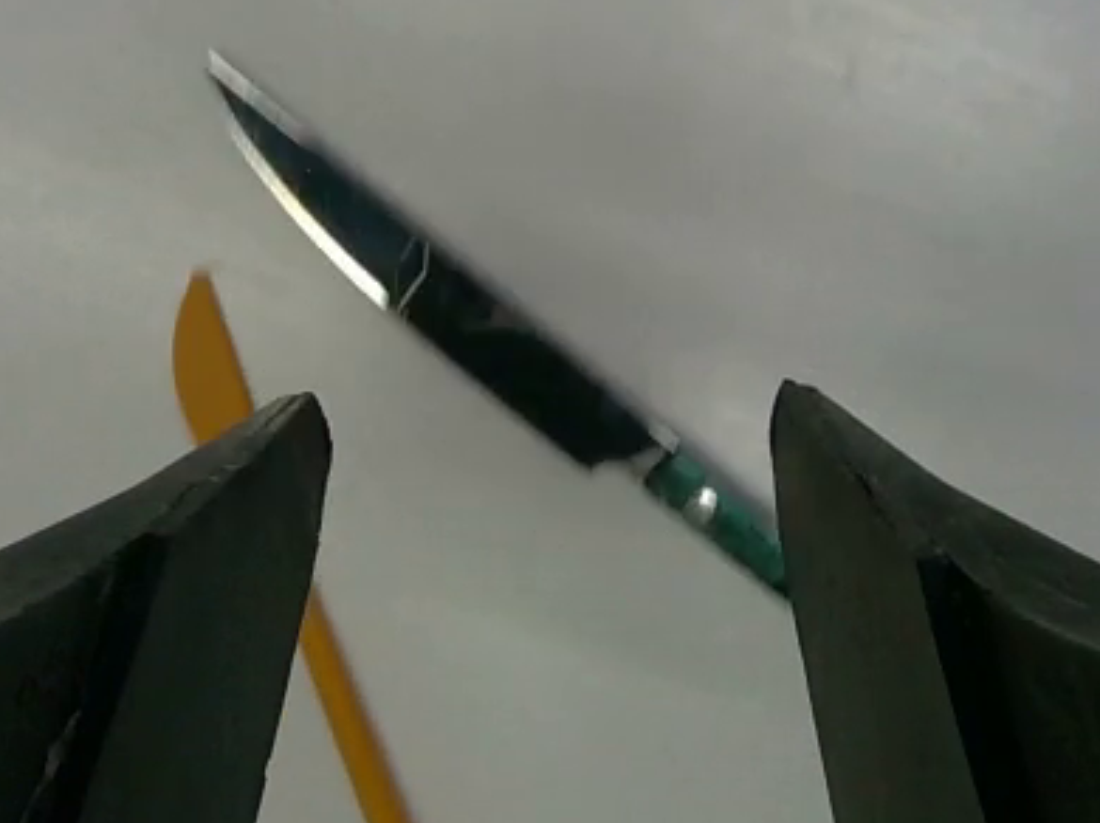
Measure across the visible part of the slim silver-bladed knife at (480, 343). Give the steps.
Real size ≈ 1.7 cm
Edges: (461, 368), (513, 305)
Size in the image = √((513 − 461)² + (368 − 305)²) = 82 px
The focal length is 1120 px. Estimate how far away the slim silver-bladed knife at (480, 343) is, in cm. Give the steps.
Depth = focal length × real size ÷ size in the image = 1120 × 1.7 ÷ 82 = 23.2 cm
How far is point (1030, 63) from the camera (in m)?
0.213
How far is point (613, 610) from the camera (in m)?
0.246
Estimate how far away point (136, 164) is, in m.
0.221
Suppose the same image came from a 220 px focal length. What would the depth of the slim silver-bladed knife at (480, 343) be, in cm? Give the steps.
Depth = focal length × real size ÷ size in the image = 220 × 1.7 ÷ 82 = 4.6 cm
